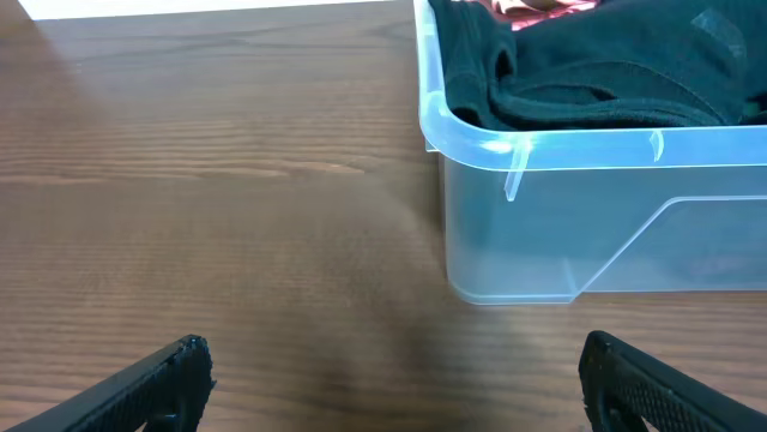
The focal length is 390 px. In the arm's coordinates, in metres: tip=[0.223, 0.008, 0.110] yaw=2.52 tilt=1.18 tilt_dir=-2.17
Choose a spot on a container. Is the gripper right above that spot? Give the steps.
Container: at (603, 210)
Where the gripper would land: below the picture
Error right in the picture ~ 0.088 m
Error up in the picture ~ 0.070 m
Picture right, in the arm's axes = (cos(yaw), sin(yaw)) = (cos(2.52), sin(2.52)) = (-0.813, 0.582)
Picture up, in the arm's axes = (-sin(yaw), cos(yaw)) = (-0.582, -0.813)
Move = error right * picture right + error up * picture up = 0.088 * (-0.813, 0.582) + 0.070 * (-0.582, -0.813) = (-0.112, -0.006) m
Goal = tip + move = (0.223, 0.008) + (-0.112, -0.006) = (0.111, 0.002) m
Distance to move = sqrt((-0.112)**2 + (-0.006)**2) = 0.112 m
Lined up (within 0.02 m)? 0.112 >= 0.02, so no
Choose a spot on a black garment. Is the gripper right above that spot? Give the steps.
Black garment: at (638, 64)
Where the gripper would land: below the picture
Error right in the picture ~ 0.105 m
Error up in the picture ~ 0.117 m
Picture right, in the arm's axes = (cos(yaw), sin(yaw)) = (cos(2.52), sin(2.52)) = (-0.813, 0.582)
Picture up, in the arm's axes = (-sin(yaw), cos(yaw)) = (-0.582, -0.813)
Move = error right * picture right + error up * picture up = 0.105 * (-0.813, 0.582) + 0.117 * (-0.582, -0.813) = (-0.153, -0.034) m
Goal = tip + move = (0.223, 0.008) + (-0.153, -0.034) = (0.070, -0.026) m
Distance to move = sqrt((-0.153)**2 + (-0.034)**2) = 0.157 m
Lined up (within 0.02 m)? 0.157 >= 0.02, so no
